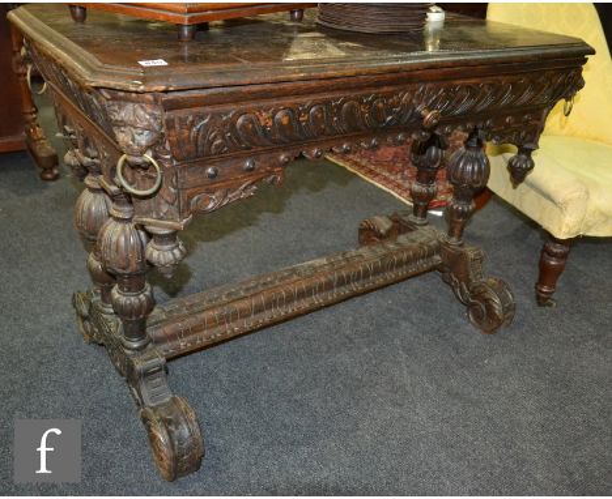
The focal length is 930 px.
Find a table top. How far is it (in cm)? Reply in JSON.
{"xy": [264, 51], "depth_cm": 192.3}
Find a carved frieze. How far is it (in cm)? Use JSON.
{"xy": [362, 111], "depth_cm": 197.9}
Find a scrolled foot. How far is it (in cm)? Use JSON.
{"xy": [476, 288], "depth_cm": 264.9}
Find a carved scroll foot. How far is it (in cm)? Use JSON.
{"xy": [165, 417], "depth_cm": 206.8}
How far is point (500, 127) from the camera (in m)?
2.344
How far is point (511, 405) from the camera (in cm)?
235.7
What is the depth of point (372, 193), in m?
3.532
